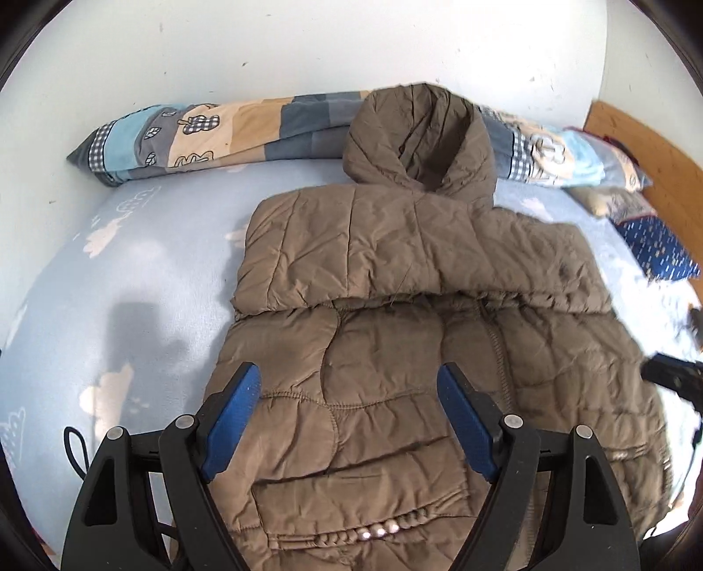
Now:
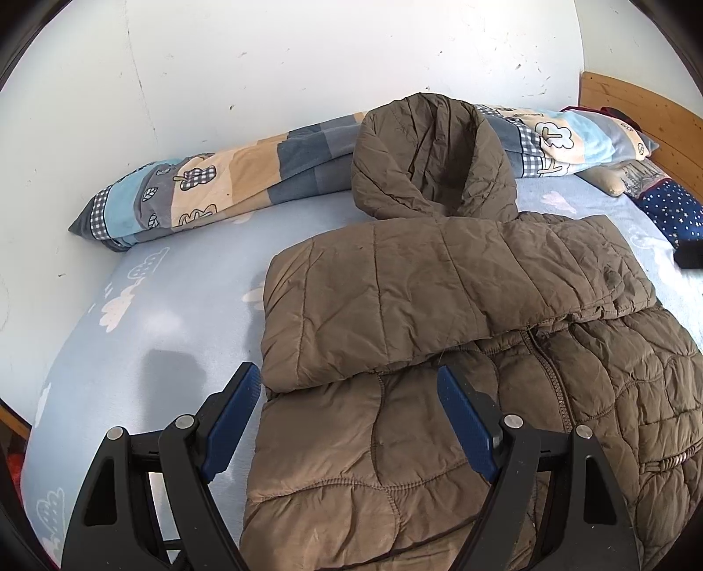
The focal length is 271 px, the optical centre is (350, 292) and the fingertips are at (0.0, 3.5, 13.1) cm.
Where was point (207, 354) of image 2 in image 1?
[186, 280]
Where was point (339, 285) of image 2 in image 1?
[316, 230]
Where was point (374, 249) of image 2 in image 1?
[352, 205]
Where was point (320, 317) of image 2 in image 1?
[295, 253]
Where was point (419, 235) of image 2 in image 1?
[394, 201]
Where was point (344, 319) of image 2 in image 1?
[316, 256]
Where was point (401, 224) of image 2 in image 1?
[380, 190]
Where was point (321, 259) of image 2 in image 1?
[304, 208]
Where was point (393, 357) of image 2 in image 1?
[351, 292]
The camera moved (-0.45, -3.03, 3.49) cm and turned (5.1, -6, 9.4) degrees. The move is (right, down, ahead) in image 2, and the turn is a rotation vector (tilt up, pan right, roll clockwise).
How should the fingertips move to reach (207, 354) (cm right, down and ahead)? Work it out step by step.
Same point in image 1: (186, 280)
Lens distortion: too large to triangulate
Depth ≈ 29.6 cm
Right of the camera ≈ -17.7 cm
Down from the camera ≈ 7.7 cm
Offset = (right, down, depth) - fingertips = (-17.7, 7.7, 29.6) - (0.0, 3.5, 13.1) = (-17.7, 4.2, 16.5) cm
Between the fingers? no
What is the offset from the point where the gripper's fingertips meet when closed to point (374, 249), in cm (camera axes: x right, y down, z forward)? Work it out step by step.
Same point in image 1: (352, 205)
Lens distortion: too large to triangulate
Depth ≈ 26.8 cm
Right of the camera = (x - centre x) * depth / focal length = (374 - 350) * 26.8 / 271 = 2.4 cm
Down from the camera = (y - centre y) * depth / focal length = (249 - 292) * 26.8 / 271 = -4.3 cm
Offset = (right, down, depth) - fingertips = (2.4, -4.3, 26.8) - (0.0, 3.5, 13.1) = (2.4, -7.8, 13.7) cm
Between the fingers? no
